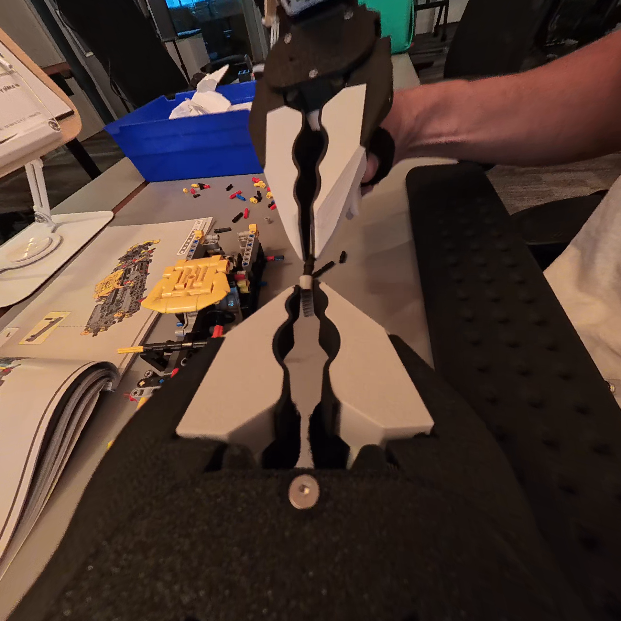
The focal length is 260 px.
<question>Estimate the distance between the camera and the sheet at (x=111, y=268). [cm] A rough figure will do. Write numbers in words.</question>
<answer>thirty-five centimetres</answer>
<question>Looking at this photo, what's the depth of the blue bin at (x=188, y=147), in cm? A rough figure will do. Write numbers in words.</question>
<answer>forty-seven centimetres</answer>
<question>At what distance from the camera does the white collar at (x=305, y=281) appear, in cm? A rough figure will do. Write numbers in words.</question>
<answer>fourteen centimetres</answer>
